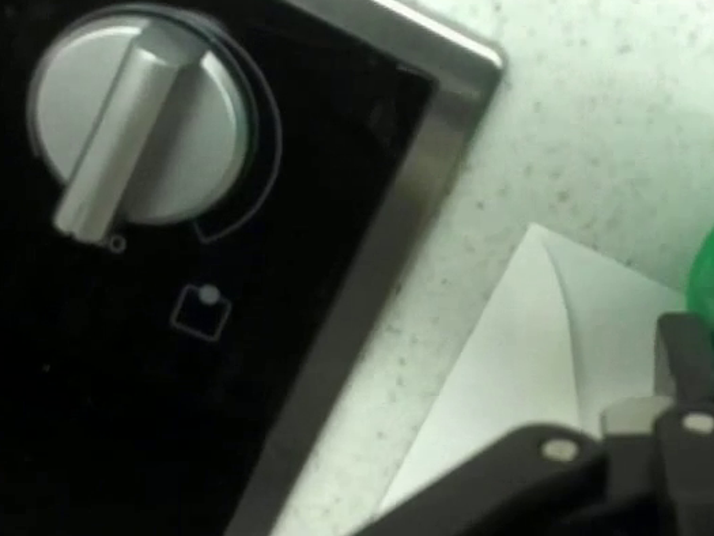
Of pixel [503, 268] and pixel [619, 450], which has the smaller depth? -> Pixel [619, 450]
How much distance separates the camera from pixel [191, 297], in mm? -> About 227 mm
Checking: how far is pixel [503, 268] from pixel [89, 159], in mm? -> About 88 mm
distance camera pixel [624, 348]
Report lengths in mm. -> About 224 mm
Estimate the distance between the camera and pixel [282, 362]. Report lengths in mm. -> About 231 mm
